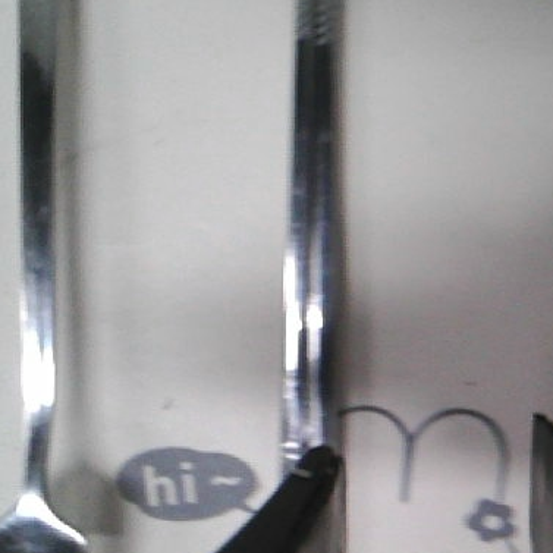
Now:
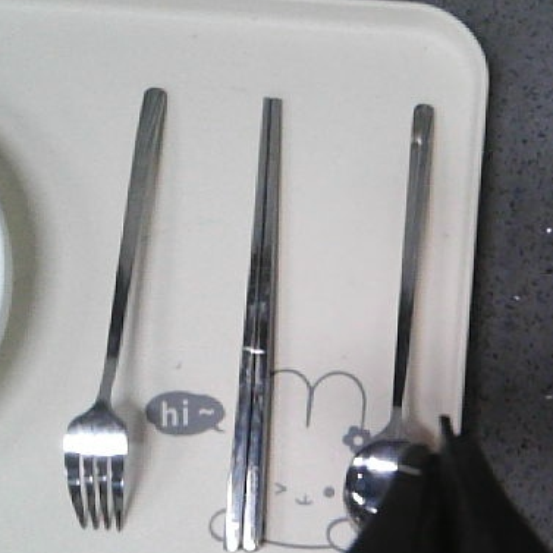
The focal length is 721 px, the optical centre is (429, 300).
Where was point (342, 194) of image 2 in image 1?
[460, 63]
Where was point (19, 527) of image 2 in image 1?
out of view
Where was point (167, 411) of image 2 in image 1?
[157, 481]
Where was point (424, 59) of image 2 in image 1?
out of view
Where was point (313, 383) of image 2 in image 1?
[413, 430]
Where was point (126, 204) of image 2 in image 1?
[13, 89]
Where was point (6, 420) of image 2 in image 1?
out of view
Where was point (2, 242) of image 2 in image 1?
out of view
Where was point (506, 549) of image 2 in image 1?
on the gripper
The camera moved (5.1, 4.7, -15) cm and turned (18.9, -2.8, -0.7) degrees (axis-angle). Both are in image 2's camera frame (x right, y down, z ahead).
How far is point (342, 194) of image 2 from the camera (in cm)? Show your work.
Same point in image 1: (460, 63)
Lens distortion: small
With the camera's turn undone = (460, 63) rotated by (-18.9, 2.8, 0.7) degrees = (495, 309)
Parallax in x = 495 - 342 = 153 px
Pixels from centre = 495 - 429 = 66 px
Depth = (focal length * move right - pixels from centre * move ahead) / parallax = (721 * 5.1 - 66 * (-15)) / 153 = (3677.1 - (-990)) / 153 = 4667.1 / 153 = 30.5 cm
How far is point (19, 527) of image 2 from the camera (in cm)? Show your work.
Same point in image 1: out of view, so can't triangulate
Depth: about 29.1 cm
